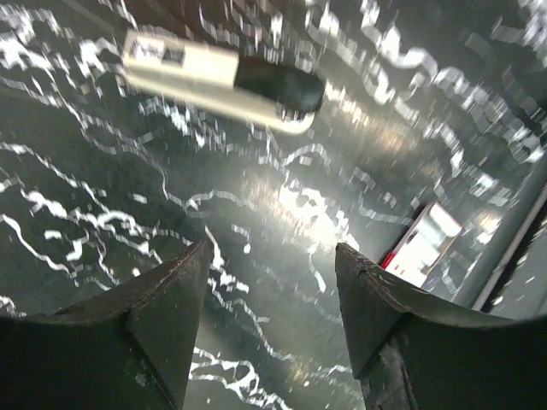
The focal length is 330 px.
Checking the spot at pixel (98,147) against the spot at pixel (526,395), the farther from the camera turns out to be the spot at pixel (98,147).
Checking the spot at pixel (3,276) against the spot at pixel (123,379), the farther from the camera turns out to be the spot at pixel (3,276).
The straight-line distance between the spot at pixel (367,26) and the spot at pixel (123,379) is 13.0 inches.
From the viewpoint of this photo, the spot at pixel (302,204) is 11.5 inches away.
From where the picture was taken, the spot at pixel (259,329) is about 11.2 inches away.
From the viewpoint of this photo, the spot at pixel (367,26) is 11.9 inches away.
